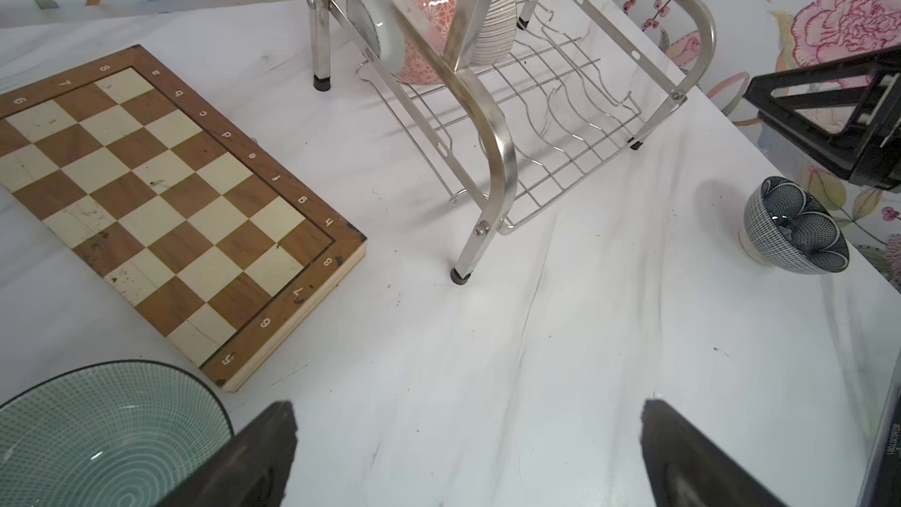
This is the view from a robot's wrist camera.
1. How far ahead along the tool axis is the mint green bowl seen at x=74, y=462 from the TCP (inches)?
1.9 inches along the approach axis.
2. Operator question: is the mint green bowl seen at x=74, y=462 to the gripper's left in this view?
yes
3. Camera frame question: should the TCP go up or down to point at the mint green bowl seen at x=74, y=462?
Move the hand down.
